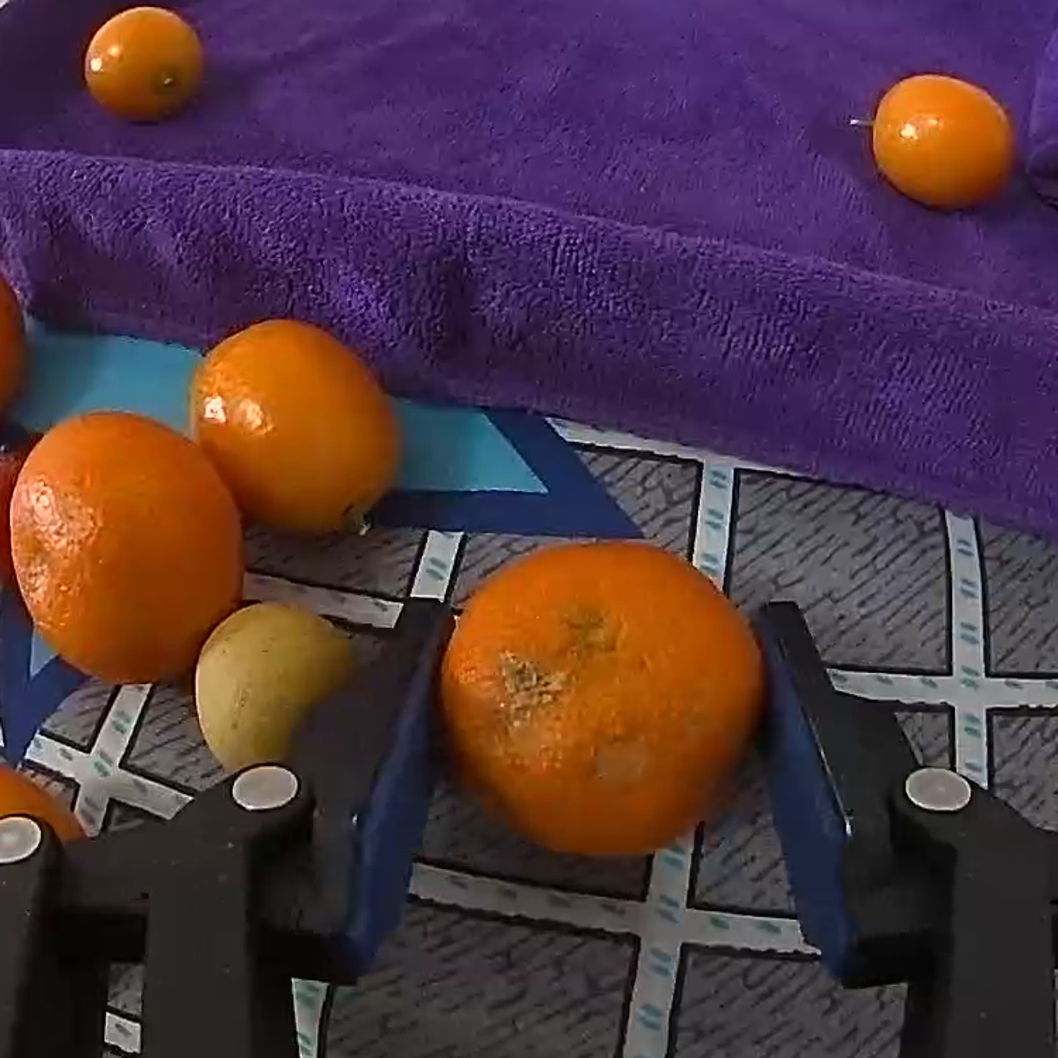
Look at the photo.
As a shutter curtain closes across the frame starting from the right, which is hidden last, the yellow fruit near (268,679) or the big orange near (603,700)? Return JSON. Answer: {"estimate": "the yellow fruit"}
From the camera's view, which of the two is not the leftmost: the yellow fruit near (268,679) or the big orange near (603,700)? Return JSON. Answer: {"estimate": "the big orange"}
